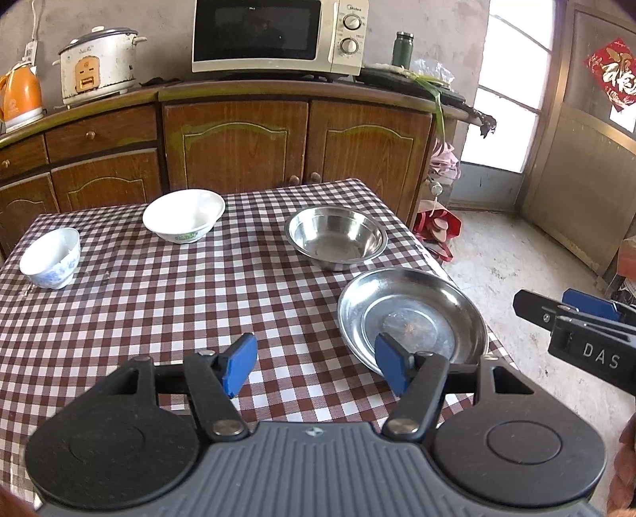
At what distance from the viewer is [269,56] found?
61.8 cm

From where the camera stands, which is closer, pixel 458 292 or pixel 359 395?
pixel 359 395

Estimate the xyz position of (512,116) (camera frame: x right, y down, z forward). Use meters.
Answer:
(1.321, -1.040, 1.473)

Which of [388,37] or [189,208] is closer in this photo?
[189,208]

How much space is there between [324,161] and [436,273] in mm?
457

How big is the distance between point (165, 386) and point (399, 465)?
0.078 meters

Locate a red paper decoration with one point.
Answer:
(614,76)

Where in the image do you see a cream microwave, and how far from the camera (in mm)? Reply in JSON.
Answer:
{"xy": [277, 36], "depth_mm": 585}

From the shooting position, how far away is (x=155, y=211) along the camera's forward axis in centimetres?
47.7

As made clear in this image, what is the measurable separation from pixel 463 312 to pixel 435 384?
367mm

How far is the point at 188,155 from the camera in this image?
2.209 ft

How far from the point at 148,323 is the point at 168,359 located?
0.230 feet

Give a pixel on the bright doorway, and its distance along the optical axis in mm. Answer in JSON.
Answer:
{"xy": [512, 87], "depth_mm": 1327}

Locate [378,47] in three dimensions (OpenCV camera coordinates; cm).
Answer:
(25.9, -93.8, 96.5)

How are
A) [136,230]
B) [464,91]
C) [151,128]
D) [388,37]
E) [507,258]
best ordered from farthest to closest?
[507,258] → [464,91] → [388,37] → [151,128] → [136,230]

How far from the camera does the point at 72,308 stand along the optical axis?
0.340 meters

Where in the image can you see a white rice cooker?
(99, 63)

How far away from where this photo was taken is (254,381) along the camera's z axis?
309 mm

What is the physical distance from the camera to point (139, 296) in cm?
38.0

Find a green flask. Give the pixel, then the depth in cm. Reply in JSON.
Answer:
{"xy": [403, 49], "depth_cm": 77.7}

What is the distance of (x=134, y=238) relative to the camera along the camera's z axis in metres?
0.483

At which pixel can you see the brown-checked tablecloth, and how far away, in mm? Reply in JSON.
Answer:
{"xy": [158, 317], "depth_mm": 359}

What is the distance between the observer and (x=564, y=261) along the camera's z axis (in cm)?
145.6
